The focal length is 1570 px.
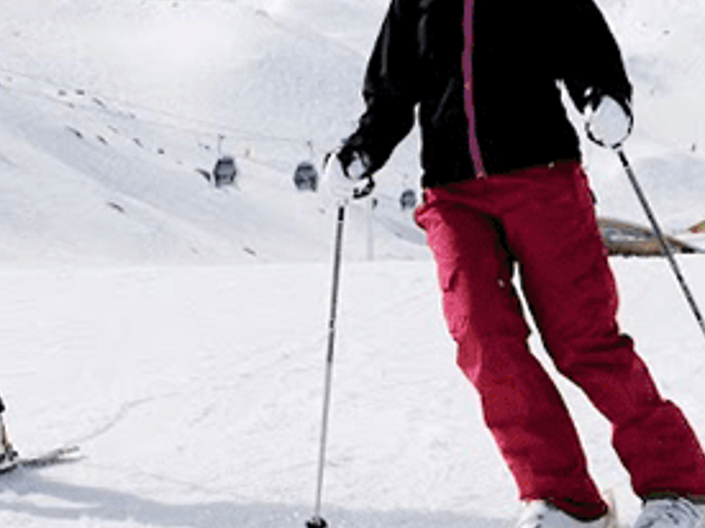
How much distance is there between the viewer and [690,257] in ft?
78.1

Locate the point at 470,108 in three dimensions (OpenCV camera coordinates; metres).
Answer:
(0.31, -0.40, 4.04)

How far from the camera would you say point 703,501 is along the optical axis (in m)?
3.94

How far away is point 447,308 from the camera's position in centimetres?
426

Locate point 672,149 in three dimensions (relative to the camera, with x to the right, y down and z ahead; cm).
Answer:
(1250, -445, 6050)

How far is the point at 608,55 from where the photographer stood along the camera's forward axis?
4168mm

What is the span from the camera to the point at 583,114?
14.0 feet

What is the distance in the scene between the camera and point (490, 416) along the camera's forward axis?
411cm

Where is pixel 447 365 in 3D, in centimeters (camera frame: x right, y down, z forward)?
(52, 53, 841)

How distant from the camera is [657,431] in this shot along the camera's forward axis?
13.0 feet

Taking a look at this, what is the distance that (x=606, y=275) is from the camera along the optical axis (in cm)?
405

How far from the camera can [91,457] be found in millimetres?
6307
